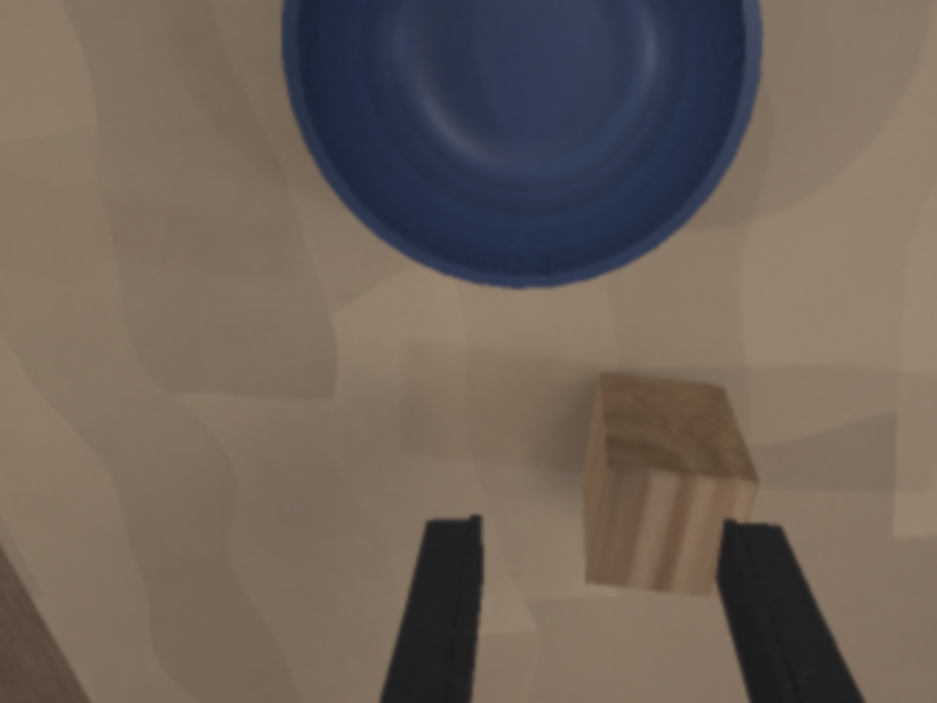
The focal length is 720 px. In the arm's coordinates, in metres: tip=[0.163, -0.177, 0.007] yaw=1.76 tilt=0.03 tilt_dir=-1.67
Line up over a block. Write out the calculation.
Block: pixel (662, 485)
Going straight down, the gripper lands at: (589, 328)
Gap right in the picture ≈ 0.015 m
Gap up in the picture ≈ -0.016 m
Picture right, in the arm's axes = (cos(yaw), sin(yaw)) = (cos(1.76), sin(1.76)) = (-0.188, 0.982)
Picture up, in the arm's axes = (-sin(yaw), cos(yaw)) = (-0.982, -0.188)
Move = gap right · picture right + gap up · picture up = 0.015 · (-0.188, 0.982) + (-0.016) · (-0.982, -0.188) = (0.013, 0.018) m
Goal = tip + move = (0.163, -0.177) + (0.013, 0.018) = (0.176, -0.159) m
Length of the move = √(0.013² + 0.018²) = 0.022 m
Lined up already (within 0.02 m)? 0.022 ≥ 0.02, so no
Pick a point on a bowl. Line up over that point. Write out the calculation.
Bowl: pixel (521, 35)
Going straight down, the gripper lands at: (589, 328)
Gap right in the picture ≈ -0.017 m
Gap up in the picture ≈ 0.072 m
Picture right, in the arm's axes = (cos(yaw), sin(yaw)) = (cos(1.76), sin(1.76)) = (-0.188, 0.982)
Picture up, in the arm's axes = (-sin(yaw), cos(yaw)) = (-0.982, -0.188)
Move = gap right · picture right + gap up · picture up = -0.017 · (-0.188, 0.982) + 0.072 · (-0.982, -0.188) = (-0.068, -0.030) m
Goal = tip + move = (0.163, -0.177) + (-0.068, -0.030) = (0.095, -0.207) m
Length of the move = √((-0.068)² + (-0.030)²) = 0.074 m
Lined up already (within 0.02 m)? 0.074 ≥ 0.02, so no
